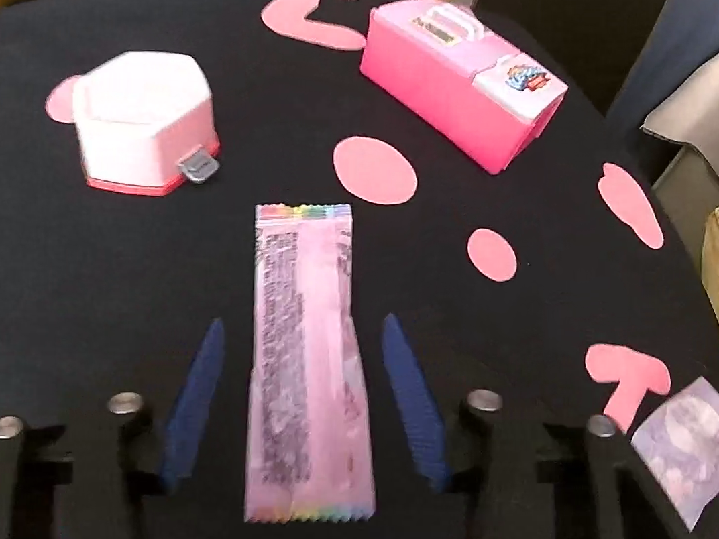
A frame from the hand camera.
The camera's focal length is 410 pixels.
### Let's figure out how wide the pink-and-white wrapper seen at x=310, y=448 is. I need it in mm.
approx. 36 millimeters

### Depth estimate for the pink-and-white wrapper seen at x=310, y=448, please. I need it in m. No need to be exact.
approx. 0.12 meters

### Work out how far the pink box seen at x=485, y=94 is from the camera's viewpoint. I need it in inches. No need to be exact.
approx. 7 inches

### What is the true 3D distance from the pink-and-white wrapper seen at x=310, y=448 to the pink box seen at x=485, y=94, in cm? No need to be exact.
approx. 17 centimeters

